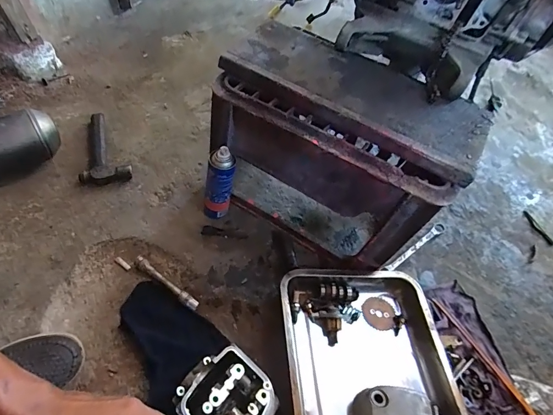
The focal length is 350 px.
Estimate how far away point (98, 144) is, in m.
0.780
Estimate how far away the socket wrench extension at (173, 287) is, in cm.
64.9
